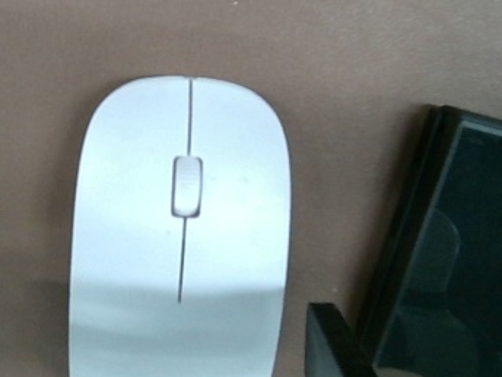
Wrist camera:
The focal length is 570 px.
Operator: Which way should you move, and how far in each direction, so you point directly at the mouse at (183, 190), in cm?
Robot: 1.2 right, 4.9 up
